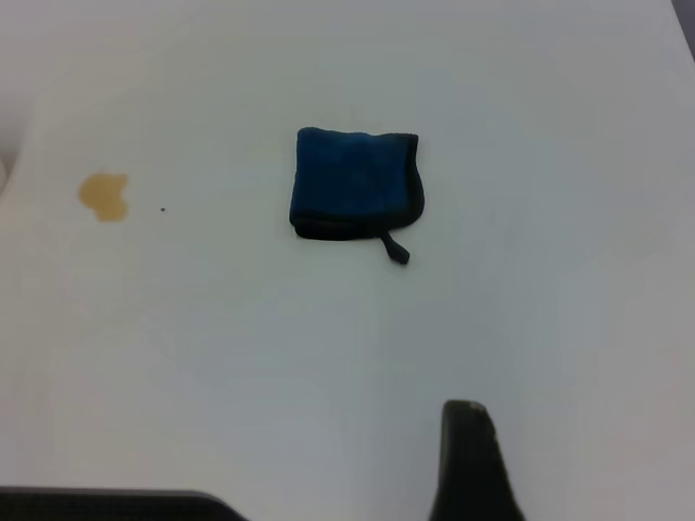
Compute the depth of the light-brown tea stain at (104, 197) in camera coordinates. Answer: 0.598 metres
What's the distance from my viewpoint to the point at (200, 383)? Answer: 0.501 metres
which of the point at (547, 390) and the point at (42, 208) does the camera see from farther away Answer: the point at (42, 208)
I'd like the distance from the camera to the blue rag at (353, 182). Answer: 0.584 metres
